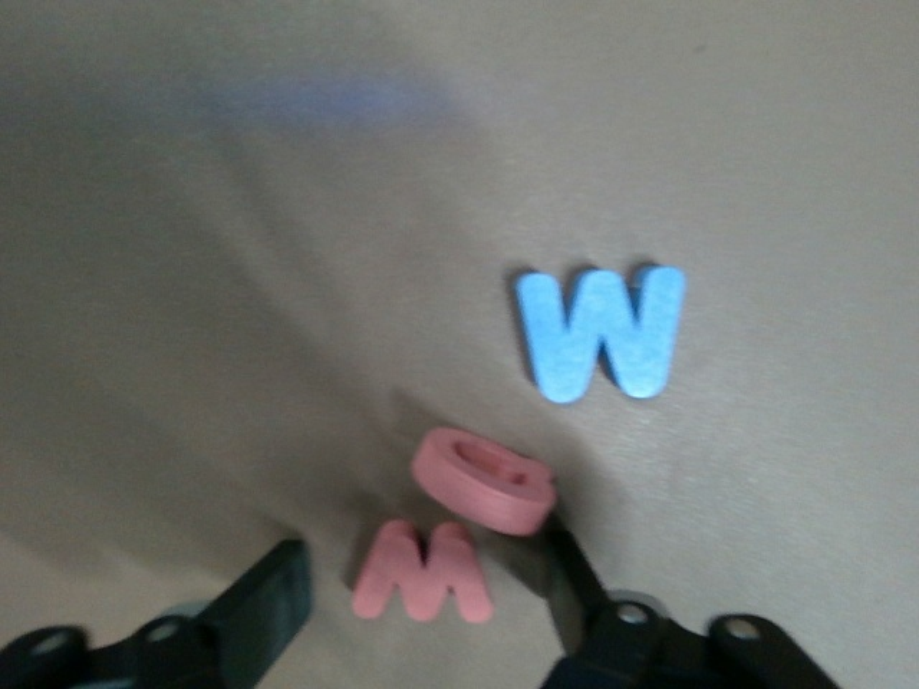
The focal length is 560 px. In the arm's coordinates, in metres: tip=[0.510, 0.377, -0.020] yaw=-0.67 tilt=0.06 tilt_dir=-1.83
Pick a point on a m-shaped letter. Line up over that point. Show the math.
M-shaped letter: pixel (420, 570)
Spot straight below the gripper: (426, 548)
Offset right in the picture ≈ -0.001 m
Offset up in the picture ≈ 0.007 m, after correcting for the viewing angle (in raw pixels, the point is below the landing spot)
Picture right, in the arm's axes = (cos(yaw), sin(yaw)) = (cos(-0.67), sin(-0.67)) = (0.784, -0.621)
Picture up, in the arm's axes = (-sin(yaw), cos(yaw)) = (0.621, 0.784)
Move = offset right × picture right + offset up × picture up = -0.001 × (0.784, -0.621) + 0.007 × (0.621, 0.784) = (0.004, 0.006) m
Goal = tip + move = (0.510, 0.377) + (0.004, 0.006) = (0.514, 0.383) m
Length of the move = √(0.004² + 0.006²) = 0.007 m
Lined up before moving (within 0.02 m)? 0.007 < 0.02, so yes
